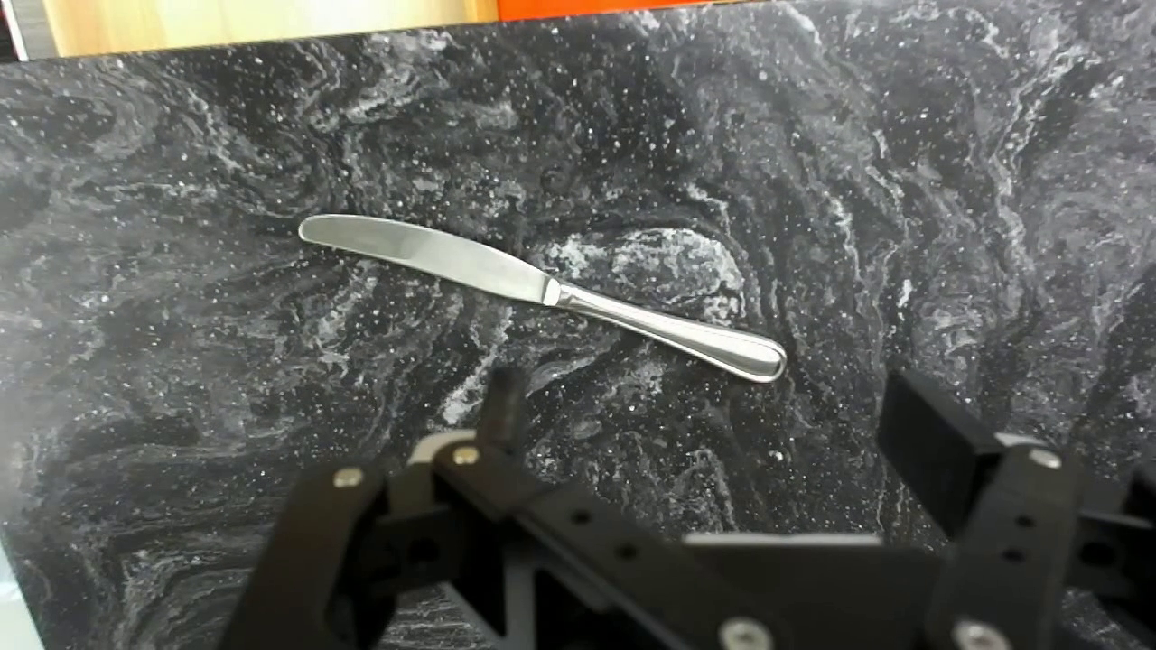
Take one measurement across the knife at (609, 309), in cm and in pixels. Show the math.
True size ≈ 22.6 cm
Opposite edges: (311, 216), (785, 365)
Size in pixels = √((785 − 311)² + (365 − 216)²) = 497 px
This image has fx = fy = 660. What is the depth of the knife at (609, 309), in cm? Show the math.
Distance from the camera = focal length × true size / size in pixels = 660 × 22.6 / 497 = 30.0 cm
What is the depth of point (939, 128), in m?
0.285
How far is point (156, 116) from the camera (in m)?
0.286
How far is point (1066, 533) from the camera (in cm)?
8.9
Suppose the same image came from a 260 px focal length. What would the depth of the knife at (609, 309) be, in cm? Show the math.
Distance from the camera = focal length × true size / size in pixels = 260 × 22.6 / 497 = 11.8 cm
